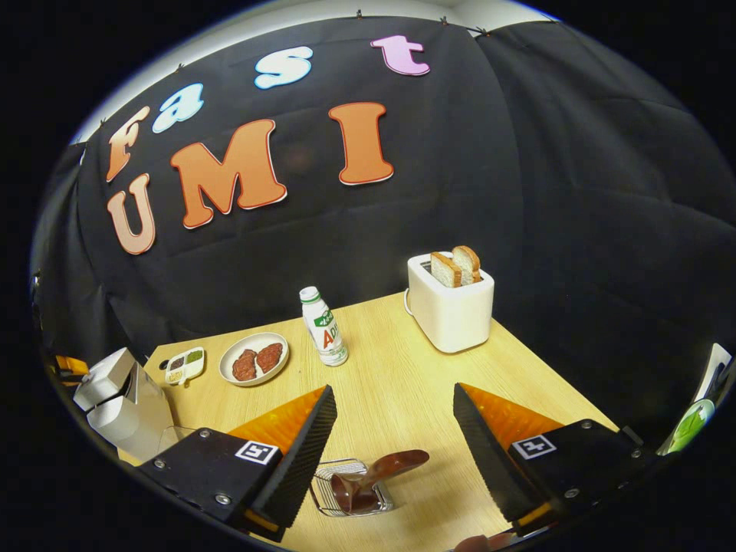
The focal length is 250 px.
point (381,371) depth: 45.9 centimeters
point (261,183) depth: 62.6 centimeters
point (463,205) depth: 73.3 centimeters
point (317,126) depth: 58.0 centimeters
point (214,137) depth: 52.7 centimeters
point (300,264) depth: 75.0 centimeters
